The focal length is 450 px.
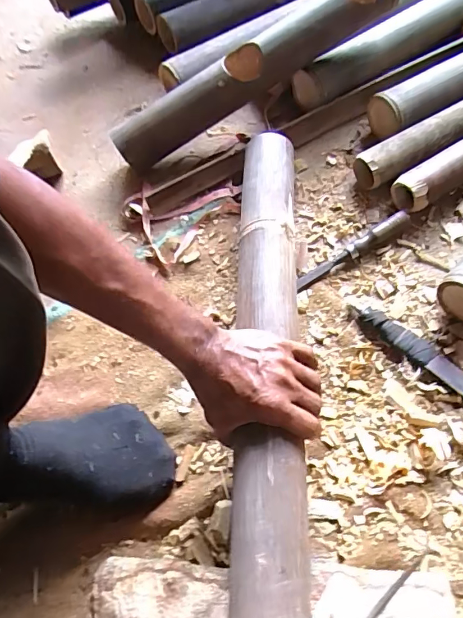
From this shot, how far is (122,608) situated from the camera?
421mm

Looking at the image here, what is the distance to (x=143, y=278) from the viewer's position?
1.342ft

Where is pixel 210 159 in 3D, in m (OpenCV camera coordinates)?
(-0.030, -0.240, 0.723)

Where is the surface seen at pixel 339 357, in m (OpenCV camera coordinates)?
(0.140, 0.062, 0.563)

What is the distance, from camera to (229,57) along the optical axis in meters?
0.680

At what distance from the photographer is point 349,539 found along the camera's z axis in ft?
1.540

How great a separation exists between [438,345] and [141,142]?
51.0 centimetres

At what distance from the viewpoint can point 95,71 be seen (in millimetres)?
853

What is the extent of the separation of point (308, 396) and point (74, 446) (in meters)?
0.253

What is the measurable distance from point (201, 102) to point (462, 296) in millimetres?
461

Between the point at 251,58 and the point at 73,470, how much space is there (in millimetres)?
617

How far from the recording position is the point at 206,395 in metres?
0.437

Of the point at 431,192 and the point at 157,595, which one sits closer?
the point at 157,595

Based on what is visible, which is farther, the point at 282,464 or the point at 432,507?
the point at 432,507

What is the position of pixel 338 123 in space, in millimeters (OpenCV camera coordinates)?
(184, -317, 743)

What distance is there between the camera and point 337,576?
41.7 centimetres

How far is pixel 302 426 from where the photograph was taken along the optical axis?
426 mm

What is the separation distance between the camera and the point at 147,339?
0.428 meters

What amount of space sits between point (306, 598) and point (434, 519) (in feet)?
0.605

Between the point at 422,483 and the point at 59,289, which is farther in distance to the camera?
the point at 422,483

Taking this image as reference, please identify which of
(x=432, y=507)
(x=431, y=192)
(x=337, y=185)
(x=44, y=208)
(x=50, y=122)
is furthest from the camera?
(x=50, y=122)

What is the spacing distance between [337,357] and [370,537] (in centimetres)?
20.6

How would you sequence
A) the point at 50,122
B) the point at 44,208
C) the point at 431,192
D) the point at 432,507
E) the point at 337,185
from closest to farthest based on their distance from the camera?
the point at 44,208 < the point at 432,507 < the point at 431,192 < the point at 337,185 < the point at 50,122
